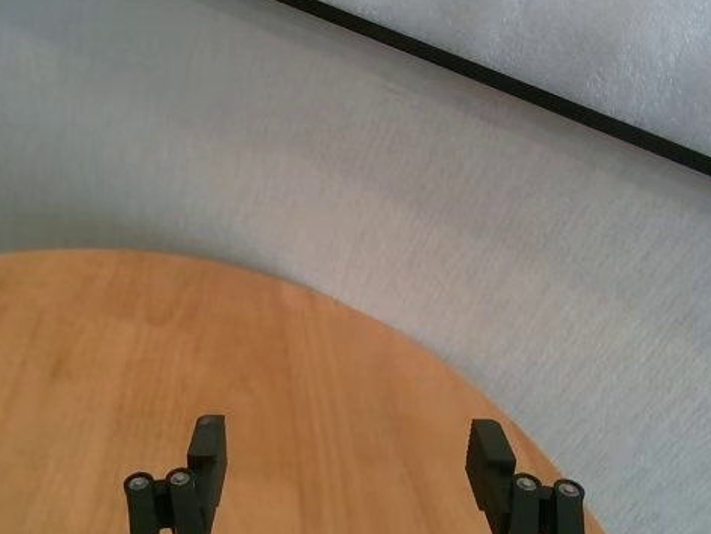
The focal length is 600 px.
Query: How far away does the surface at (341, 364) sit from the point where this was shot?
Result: About 50.0 cm.
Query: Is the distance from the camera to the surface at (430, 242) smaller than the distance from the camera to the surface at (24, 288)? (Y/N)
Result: N.
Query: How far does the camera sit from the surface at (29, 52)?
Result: About 58.7 cm.
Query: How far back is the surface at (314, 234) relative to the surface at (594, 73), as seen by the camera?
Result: About 14.1 cm.
